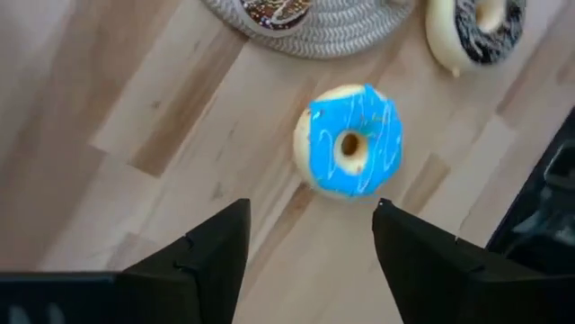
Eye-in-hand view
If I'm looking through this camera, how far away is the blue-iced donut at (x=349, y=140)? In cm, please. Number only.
22.3
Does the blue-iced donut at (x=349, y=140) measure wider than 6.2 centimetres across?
Yes
